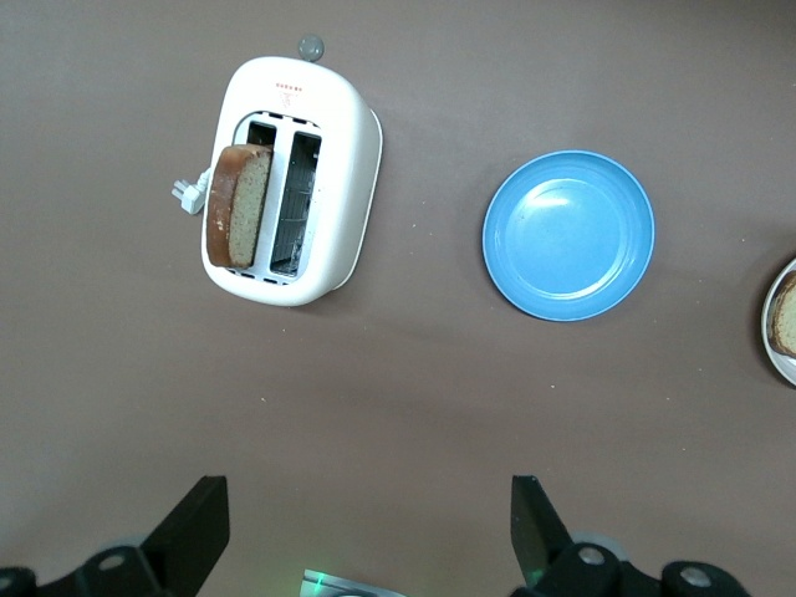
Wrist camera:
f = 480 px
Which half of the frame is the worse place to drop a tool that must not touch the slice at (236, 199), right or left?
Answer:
Left
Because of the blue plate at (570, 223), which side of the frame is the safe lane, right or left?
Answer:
Left
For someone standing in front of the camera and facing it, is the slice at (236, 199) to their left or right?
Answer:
Right
